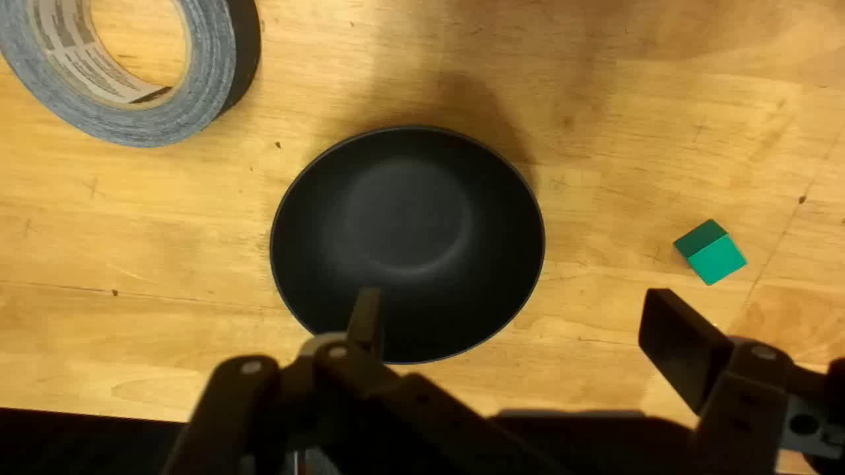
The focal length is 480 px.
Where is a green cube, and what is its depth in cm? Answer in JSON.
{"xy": [715, 257], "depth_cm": 36.1}
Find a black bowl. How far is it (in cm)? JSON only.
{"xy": [409, 218], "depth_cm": 35.9}
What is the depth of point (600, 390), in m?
0.455
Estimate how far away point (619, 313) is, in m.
0.411
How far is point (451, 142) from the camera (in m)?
0.290
